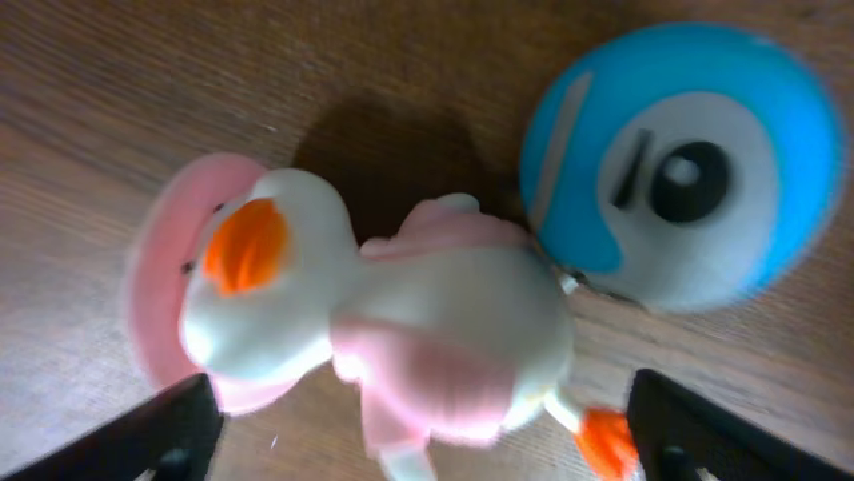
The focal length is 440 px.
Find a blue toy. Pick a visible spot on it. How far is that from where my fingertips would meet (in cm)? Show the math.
Where the fingertips would meet: at (424, 394), depth ≈ 9.5 cm
Blue toy: at (683, 166), depth ≈ 7.3 cm
Forward = object depth - fingertip depth = 7.3 - 9.5 = -2.2 cm
Right of the fingertips ≈ 4.4 cm
Down from the fingertips ≈ -4.6 cm
Distance = √(forward² + right² + down²) = √((-2.2)² + 4.4² + (-4.6)²) = 6.7 cm
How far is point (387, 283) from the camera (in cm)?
9.7
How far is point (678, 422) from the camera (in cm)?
7.7
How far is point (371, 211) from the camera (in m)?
0.14
